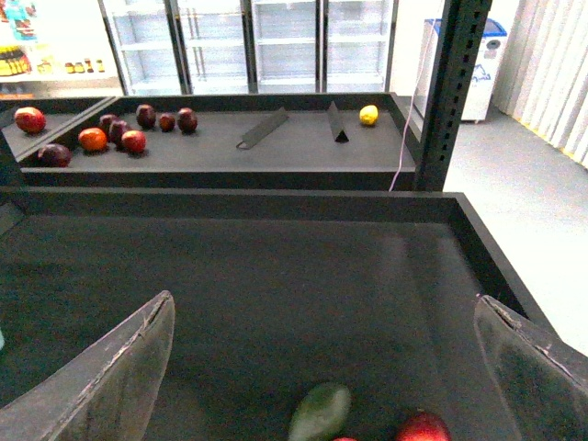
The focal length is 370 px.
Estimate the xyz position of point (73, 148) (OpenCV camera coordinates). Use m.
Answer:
(-0.755, -0.261, 1.239)

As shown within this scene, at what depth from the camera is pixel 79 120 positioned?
4.279 ft

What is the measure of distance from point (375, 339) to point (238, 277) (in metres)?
0.282

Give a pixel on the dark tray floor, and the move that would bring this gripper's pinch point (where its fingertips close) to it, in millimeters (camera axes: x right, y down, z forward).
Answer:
(277, 277), offset (-41, 78, 608)

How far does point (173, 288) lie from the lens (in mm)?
689

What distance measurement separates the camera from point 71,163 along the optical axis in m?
1.152

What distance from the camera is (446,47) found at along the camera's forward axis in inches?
27.28

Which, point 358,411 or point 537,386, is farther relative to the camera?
point 358,411

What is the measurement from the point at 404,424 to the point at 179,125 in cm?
123.7

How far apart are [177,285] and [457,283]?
0.530m

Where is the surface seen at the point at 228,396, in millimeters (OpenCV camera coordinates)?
(-91, 237, 502)

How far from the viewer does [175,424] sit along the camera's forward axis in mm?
471

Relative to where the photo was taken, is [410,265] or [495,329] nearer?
[495,329]

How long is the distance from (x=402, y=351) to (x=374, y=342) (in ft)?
0.146

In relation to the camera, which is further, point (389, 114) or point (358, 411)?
point (389, 114)

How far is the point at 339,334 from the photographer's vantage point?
0.591m

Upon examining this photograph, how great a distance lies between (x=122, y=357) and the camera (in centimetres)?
7.3

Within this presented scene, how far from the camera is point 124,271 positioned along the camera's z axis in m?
0.731
